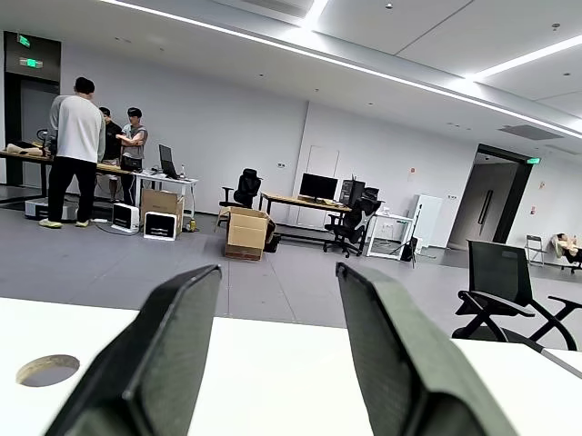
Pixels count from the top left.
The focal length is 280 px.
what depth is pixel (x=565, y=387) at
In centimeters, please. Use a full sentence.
The estimated depth of pixel (x=565, y=387) from the camera is 43.9 cm.

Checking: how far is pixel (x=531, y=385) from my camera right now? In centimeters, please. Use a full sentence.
Pixel (x=531, y=385) has a depth from the camera of 43.0 cm.

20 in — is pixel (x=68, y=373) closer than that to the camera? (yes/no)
Yes

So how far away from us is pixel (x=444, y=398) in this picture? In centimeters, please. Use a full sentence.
Looking through the camera, pixel (x=444, y=398) is about 5.1 cm away.

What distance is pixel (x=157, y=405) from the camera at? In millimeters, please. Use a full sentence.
Looking through the camera, pixel (x=157, y=405) is about 56 mm away.

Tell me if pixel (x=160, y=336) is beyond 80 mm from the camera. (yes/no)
No

